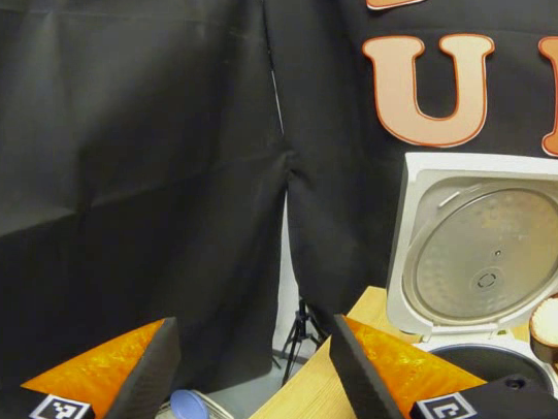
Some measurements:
**Question:** What distance is the white rice cooker seen at [496, 249] from the camera at?
Options: 30 centimetres | 14 centimetres
**Answer:** 30 centimetres

**Question:** What distance is the spot at [226, 291] from the camera at?
Options: 88 centimetres | 52 centimetres
**Answer:** 88 centimetres

**Question:** What distance is the spot at [315, 287] from the camera at?
Options: 23 centimetres | 114 centimetres | 67 centimetres | 39 centimetres
**Answer:** 114 centimetres

**Question:** What distance is the spot at [52, 52] from the camera at?
Options: 69 centimetres | 40 centimetres
**Answer:** 40 centimetres

